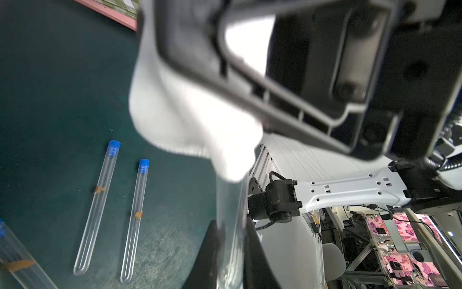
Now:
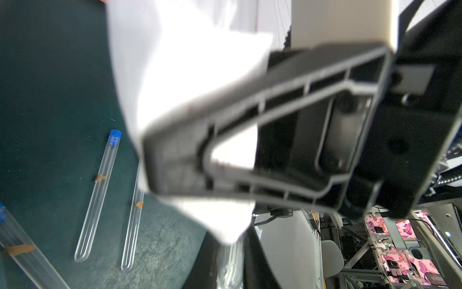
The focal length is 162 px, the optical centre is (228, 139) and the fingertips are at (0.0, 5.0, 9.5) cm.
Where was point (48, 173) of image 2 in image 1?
[46, 186]
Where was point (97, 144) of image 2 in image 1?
[96, 155]
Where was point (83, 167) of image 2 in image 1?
[82, 179]
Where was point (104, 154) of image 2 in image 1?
[103, 165]
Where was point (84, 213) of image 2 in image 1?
[83, 225]
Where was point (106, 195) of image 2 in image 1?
[105, 206]
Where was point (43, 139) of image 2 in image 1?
[41, 152]
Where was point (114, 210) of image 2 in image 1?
[113, 220]
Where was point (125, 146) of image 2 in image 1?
[124, 156]
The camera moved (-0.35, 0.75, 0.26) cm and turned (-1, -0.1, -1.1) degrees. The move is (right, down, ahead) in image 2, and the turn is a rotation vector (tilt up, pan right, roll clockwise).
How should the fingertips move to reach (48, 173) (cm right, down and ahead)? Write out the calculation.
Match in image 1: (46, 186)
Lens distortion: small
Corrected for the turn = (46, 186) rotated by (1, 0.1, 1.1) degrees = (47, 179)
Disparity in y = 179 - 173 = 6 px, too small to triangulate
Depth ≈ 18.9 cm
Right of the camera ≈ -21.1 cm
Down from the camera ≈ 3.7 cm
From the fingertips = (right, down, depth) - fingertips = (-21.1, 3.7, 18.9) - (0.0, 5.0, 9.5) = (-21.1, -1.3, 9.4) cm
Between the fingers? no
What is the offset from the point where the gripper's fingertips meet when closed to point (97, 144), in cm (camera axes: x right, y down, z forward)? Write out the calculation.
Match in image 1: (96, 155)
Lens distortion: small
Corrected for the turn = (96, 155) rotated by (1, 0.1, 1.1) degrees = (96, 150)
Disparity in y = 150 - 144 = 6 px, too small to triangulate
Depth ≈ 23.6 cm
Right of the camera = (x - centre x) × depth / focal length = (97 - 228) × 23.6 / 162 = -19.1 cm
Down from the camera = (y - centre y) × depth / focal length = (144 - 139) × 23.6 / 162 = 0.7 cm
From the fingertips = (right, down, depth) - fingertips = (-19.1, 0.7, 23.6) - (0.0, 5.0, 9.5) = (-19.1, -4.3, 14.1) cm
Between the fingers? no
